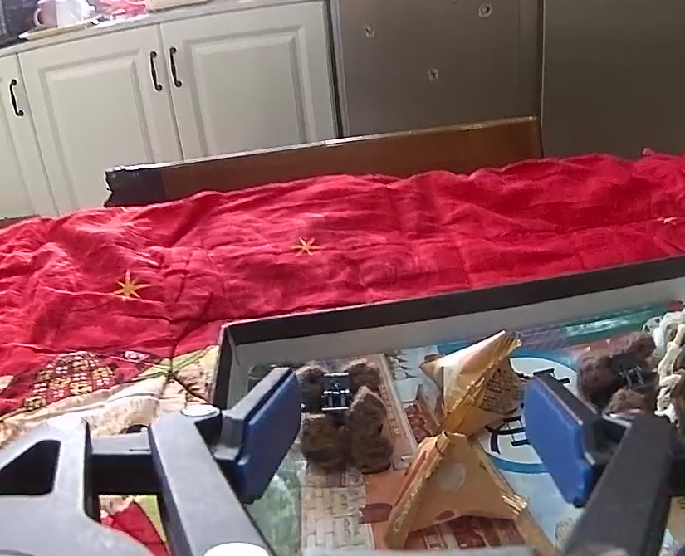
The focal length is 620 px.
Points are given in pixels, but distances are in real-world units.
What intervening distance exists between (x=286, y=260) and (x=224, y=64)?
4.328 feet

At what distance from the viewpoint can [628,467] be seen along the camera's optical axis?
8.0 centimetres

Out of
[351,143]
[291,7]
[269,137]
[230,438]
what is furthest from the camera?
[269,137]

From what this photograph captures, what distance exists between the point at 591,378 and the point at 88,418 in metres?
0.27

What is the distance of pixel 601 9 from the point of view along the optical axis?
1204 millimetres

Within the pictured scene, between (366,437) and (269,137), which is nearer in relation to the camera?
(366,437)

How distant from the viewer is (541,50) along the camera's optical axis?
1257 millimetres

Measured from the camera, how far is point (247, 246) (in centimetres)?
46.3

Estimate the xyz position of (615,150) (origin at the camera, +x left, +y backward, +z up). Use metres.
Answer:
(-0.665, -1.385, 0.309)

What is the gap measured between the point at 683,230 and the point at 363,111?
3.231ft

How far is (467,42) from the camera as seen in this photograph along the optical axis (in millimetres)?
1243

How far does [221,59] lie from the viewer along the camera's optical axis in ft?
5.20

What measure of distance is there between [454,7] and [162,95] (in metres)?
0.86

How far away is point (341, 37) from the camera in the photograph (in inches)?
48.53

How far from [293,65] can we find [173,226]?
1221mm

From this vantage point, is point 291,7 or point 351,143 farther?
point 291,7

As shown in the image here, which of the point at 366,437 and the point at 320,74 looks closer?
the point at 366,437

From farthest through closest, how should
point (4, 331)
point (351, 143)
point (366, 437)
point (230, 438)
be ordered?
point (351, 143) > point (4, 331) > point (366, 437) > point (230, 438)

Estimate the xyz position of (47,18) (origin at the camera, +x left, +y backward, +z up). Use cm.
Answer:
(90.6, -158.4, 74.6)

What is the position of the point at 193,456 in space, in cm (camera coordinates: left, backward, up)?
(2.3, -9.1, -2.8)

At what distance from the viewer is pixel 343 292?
16.04 inches

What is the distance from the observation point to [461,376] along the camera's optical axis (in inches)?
10.91

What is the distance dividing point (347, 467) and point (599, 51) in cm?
128.6
